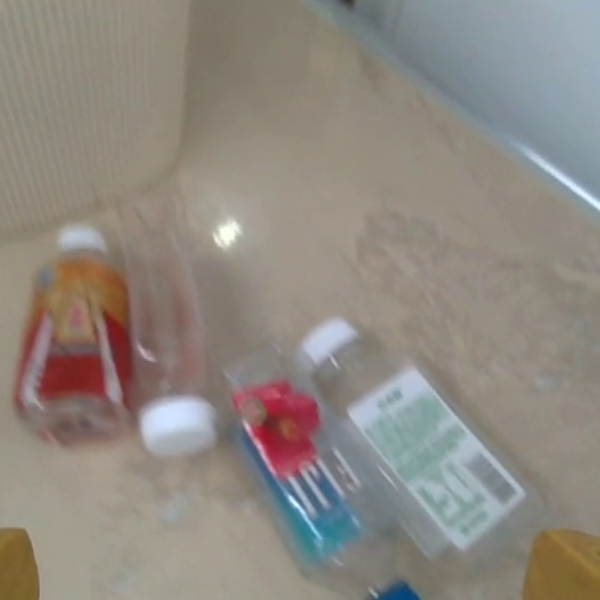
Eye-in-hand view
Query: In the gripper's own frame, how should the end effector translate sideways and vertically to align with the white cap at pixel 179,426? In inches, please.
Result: Left: 2.1 inches / down: 4.5 inches.
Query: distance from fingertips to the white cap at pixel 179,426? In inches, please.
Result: 9.1 inches.
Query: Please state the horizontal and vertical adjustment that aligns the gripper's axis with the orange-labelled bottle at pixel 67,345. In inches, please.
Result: Left: 4.5 inches / down: 3.2 inches.
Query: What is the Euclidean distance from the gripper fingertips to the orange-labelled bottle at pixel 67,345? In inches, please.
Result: 10.2 inches.
